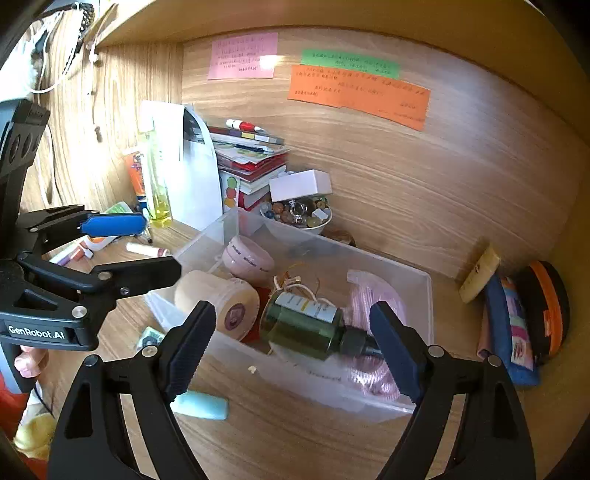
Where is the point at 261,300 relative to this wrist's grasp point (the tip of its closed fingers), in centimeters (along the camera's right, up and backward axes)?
(-3.4, -2.3, -11.2)

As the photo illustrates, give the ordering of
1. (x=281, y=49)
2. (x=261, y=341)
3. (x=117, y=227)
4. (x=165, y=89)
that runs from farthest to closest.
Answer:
(x=165, y=89) > (x=281, y=49) > (x=261, y=341) > (x=117, y=227)

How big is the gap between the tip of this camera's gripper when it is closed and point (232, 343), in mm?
58

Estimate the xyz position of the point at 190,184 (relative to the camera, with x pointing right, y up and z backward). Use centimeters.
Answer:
(-15.3, 9.3, -31.5)

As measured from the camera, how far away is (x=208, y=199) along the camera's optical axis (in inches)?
12.26

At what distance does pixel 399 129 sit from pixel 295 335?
29.2cm

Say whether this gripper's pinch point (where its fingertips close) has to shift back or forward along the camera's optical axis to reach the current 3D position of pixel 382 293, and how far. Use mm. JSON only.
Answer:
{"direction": "forward", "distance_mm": 58}

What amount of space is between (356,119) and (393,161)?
3.21 inches

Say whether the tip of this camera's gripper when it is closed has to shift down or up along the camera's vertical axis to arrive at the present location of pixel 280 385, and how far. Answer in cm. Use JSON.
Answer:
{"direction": "down", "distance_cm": 8.8}

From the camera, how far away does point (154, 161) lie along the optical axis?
29.4 centimetres

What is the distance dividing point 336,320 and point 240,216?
0.193 m

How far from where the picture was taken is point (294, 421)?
0.162 metres

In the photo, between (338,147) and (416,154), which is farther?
(338,147)

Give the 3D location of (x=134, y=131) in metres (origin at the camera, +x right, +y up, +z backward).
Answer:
(-0.301, 0.219, -0.318)

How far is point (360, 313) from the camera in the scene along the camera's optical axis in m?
0.172

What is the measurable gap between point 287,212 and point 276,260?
0.068 meters

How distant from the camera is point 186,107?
19.0 centimetres

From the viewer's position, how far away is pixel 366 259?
0.811ft

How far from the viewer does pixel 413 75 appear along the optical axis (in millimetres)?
207

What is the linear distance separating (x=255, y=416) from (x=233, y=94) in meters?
0.469

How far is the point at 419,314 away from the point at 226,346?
19.0 centimetres

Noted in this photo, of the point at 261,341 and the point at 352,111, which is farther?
the point at 352,111

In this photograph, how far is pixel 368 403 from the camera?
12.4 cm

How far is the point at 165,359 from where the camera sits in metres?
0.063

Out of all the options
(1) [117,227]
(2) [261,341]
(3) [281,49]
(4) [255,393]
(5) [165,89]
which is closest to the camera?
(1) [117,227]

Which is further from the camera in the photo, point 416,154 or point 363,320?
point 416,154

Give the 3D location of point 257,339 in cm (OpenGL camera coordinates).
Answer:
(-3.6, -9.9, -22.5)
